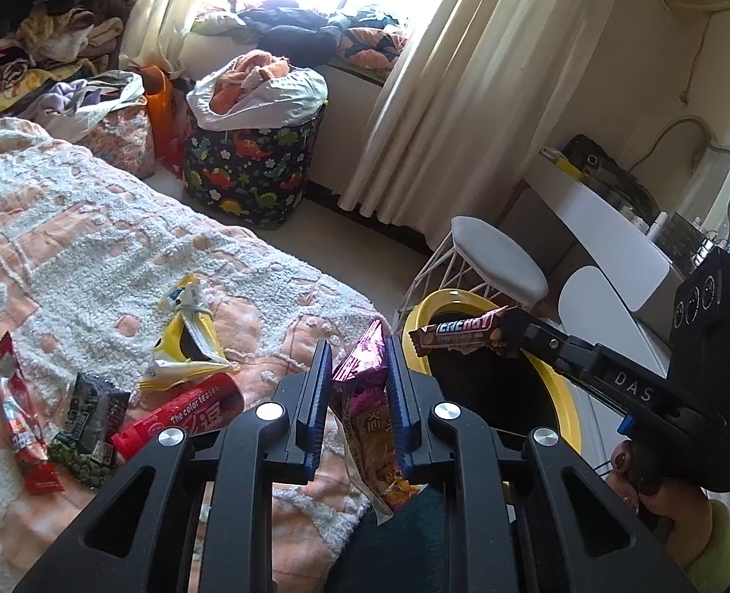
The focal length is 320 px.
How far does the camera sit from point x=529, y=184?
119.9 cm
If I'm looking through this camera, how far away is the yellow wrapper near x=187, y=340?
20.9 cm
Is it the case that the dinosaur-print laundry bag near x=255, y=172 lies farther from the camera than the white stool near x=499, y=261? Reply YES or NO.
YES
Which sits further from the lens, the brown energy bar wrapper near x=460, y=333 or the pink snack bag near x=371, y=413?
the brown energy bar wrapper
Is the gap between the camera and point x=545, y=142 smaller than 200 cm? Reply YES or NO.
YES
Range to the red tube pack near x=181, y=416?
16.3 cm
Q: distance between the yellow bin near x=420, y=311 and the pink snack bag near x=371, y=413?
21.2 cm
What distance is the yellow bin near x=420, y=311 from the camera at?
32.3 cm
